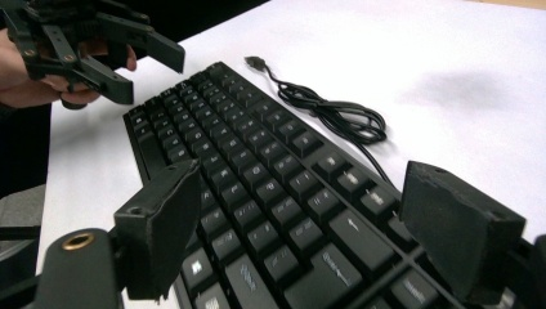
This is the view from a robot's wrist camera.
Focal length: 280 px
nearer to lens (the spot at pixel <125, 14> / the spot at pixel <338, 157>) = the spot at pixel <338, 157>
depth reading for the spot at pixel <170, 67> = 277 millimetres
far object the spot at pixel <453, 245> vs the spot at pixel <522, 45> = the spot at pixel <522, 45>
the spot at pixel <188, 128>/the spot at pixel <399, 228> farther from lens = the spot at pixel <188, 128>
